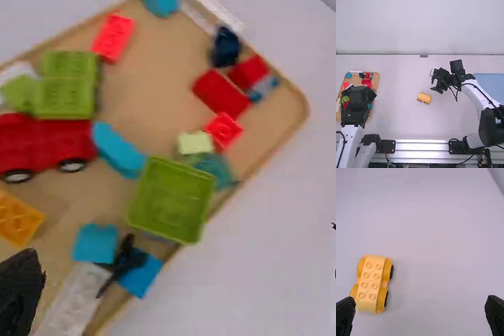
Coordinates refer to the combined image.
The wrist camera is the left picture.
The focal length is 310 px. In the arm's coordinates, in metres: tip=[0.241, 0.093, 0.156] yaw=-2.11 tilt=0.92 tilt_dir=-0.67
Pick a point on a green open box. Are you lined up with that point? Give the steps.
Green open box: at (171, 200)
Going straight down, the gripper lands at: (152, 284)
Error right in the picture: about 0.013 m
Error up in the picture: about 0.071 m
Picture right, in the arm's axes = (cos(yaw), sin(yaw)) = (cos(-2.11), sin(-2.11)) = (-0.513, -0.858)
Picture up, in the arm's axes = (-sin(yaw), cos(yaw)) = (0.858, -0.513)
Move = error right * picture right + error up * picture up = 0.013 * (-0.513, -0.858) + 0.071 * (0.858, -0.513) = (0.054, -0.048) m
Goal = tip + move = (0.241, 0.093) + (0.054, -0.048) = (0.295, 0.045) m
Length of the move = sqrt(0.054^2 + (-0.048)^2) = 0.072 m
Lined up (within 0.02 m)? 0.072 >= 0.02, so no
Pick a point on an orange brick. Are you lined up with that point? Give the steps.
Orange brick: at (2, 213)
Going straight down, the gripper lands at: (152, 284)
Error right in the picture: about -0.127 m
Error up in the picture: about 0.053 m
Picture right, in the arm's axes = (cos(yaw), sin(yaw)) = (cos(-2.11), sin(-2.11)) = (-0.513, -0.858)
Picture up, in the arm's axes = (-sin(yaw), cos(yaw)) = (0.858, -0.513)
Move = error right * picture right + error up * picture up = -0.127 * (-0.513, -0.858) + 0.053 * (0.858, -0.513) = (0.111, 0.082) m
Goal = tip + move = (0.241, 0.093) + (0.111, 0.082) = (0.352, 0.175) m
Length of the move = sqrt(0.111^2 + 0.082^2) = 0.138 m
Lined up (within 0.02 m)? 0.138 >= 0.02, so no
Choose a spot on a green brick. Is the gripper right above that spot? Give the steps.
Green brick: at (66, 85)
Going straight down, the gripper lands at: (152, 284)
Error right in the picture: about -0.092 m
Error up in the picture: about 0.176 m
Picture right, in the arm's axes = (cos(yaw), sin(yaw)) = (cos(-2.11), sin(-2.11)) = (-0.513, -0.858)
Picture up, in the arm's axes = (-sin(yaw), cos(yaw)) = (0.858, -0.513)
Move = error right * picture right + error up * picture up = -0.092 * (-0.513, -0.858) + 0.176 * (0.858, -0.513) = (0.198, -0.011) m
Goal = tip + move = (0.241, 0.093) + (0.198, -0.011) = (0.439, 0.082) m
Length of the move = sqrt(0.198^2 + (-0.011)^2) = 0.198 m
Lined up (within 0.02 m)? 0.198 >= 0.02, so no
